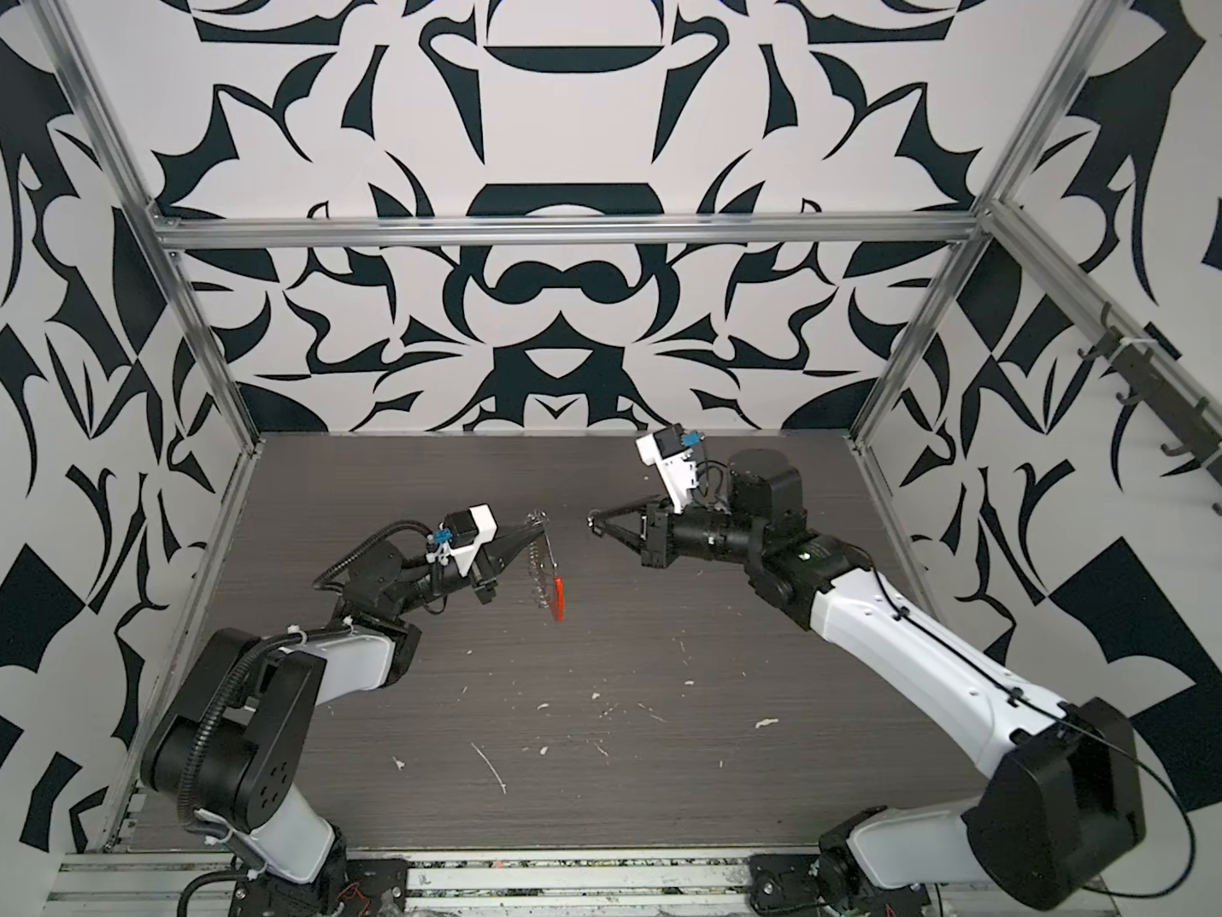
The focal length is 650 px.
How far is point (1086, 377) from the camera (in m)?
0.790
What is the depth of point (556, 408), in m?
1.252
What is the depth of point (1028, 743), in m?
0.427
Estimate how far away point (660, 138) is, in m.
0.881
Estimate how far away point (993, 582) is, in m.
0.945
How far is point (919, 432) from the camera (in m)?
1.110
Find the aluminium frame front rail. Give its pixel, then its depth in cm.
(489, 896), 76.5 cm
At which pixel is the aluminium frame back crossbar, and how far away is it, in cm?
(954, 232), 96.5 cm
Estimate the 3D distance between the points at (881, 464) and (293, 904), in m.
1.202
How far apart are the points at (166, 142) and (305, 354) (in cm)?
36.6
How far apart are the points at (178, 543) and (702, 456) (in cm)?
85.4
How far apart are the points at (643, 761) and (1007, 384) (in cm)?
73.4
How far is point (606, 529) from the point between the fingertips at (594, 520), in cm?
2.0
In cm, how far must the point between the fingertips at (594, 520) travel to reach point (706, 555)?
14.0
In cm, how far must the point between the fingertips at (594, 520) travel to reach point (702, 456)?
14.9
